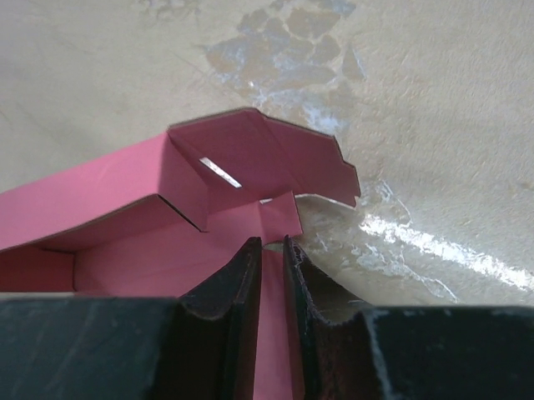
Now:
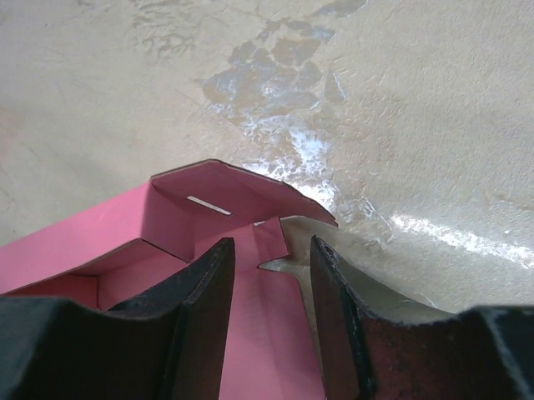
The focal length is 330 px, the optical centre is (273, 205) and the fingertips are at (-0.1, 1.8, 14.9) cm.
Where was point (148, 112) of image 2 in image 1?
[142, 77]
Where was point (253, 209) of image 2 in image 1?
[265, 183]
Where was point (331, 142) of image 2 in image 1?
[348, 121]
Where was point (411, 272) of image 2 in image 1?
[429, 259]
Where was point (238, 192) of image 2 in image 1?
[260, 158]
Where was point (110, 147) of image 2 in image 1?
[96, 113]
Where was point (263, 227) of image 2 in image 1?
[272, 205]
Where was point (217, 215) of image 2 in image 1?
[227, 186]
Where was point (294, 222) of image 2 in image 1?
[306, 201]
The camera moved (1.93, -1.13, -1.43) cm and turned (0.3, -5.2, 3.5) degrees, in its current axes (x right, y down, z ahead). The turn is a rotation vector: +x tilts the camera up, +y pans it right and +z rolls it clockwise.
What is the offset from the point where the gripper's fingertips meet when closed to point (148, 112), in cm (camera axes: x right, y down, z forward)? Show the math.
Same point in image 1: (142, 77)
Lens distortion: small
With the camera's turn undone = (142, 77) rotated by (-0.3, 5.2, -3.5) degrees = (169, 90)
Disparity in y = 90 - 112 = -22 px
Pixels from centre = 90 - 205 = -115 px
Depth = (focal length * move down - pixels from centre * move ahead) / disparity = (330 * (-1.13) - (-115) * (-1.43)) / (-22) = (-372.9 - 164.45) / (-22) = -537.35 / (-22) = 24.4 cm
Right of the camera ≈ -9.4 cm
Down from the camera ≈ -6.9 cm
Offset = (right, down, depth) - fingertips = (-9.4, -6.9, 24.4) - (-0.1, 1.8, 14.9) = (-9.3, -8.7, 9.5) cm
Between the fingers? no
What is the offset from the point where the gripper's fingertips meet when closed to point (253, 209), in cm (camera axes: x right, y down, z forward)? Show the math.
Same point in image 1: (265, 183)
Lens distortion: small
With the camera's turn undone = (265, 183) rotated by (-0.3, 5.2, -3.5) degrees = (294, 184)
Disparity in x = 294 - 253 = 41 px
Pixels from centre = 294 - 273 = 21 px
Depth = (focal length * move right - pixels from centre * move ahead) / disparity = (330 * 1.93 - 21 * (-1.43)) / 41 = (636.9 - (-30.03)) / 41 = 666.93 / 41 = 16.3 cm
Right of the camera = (x - centre x) * depth / focal length = (253 - 273) * 16.3 / 330 = -1.0 cm
Down from the camera = (y - centre y) * depth / focal length = (209 - 205) * 16.3 / 330 = 0.2 cm
Offset = (right, down, depth) - fingertips = (-1.0, 0.2, 16.3) - (-0.1, 1.8, 14.9) = (-0.9, -1.6, 1.4) cm
Between the fingers? no
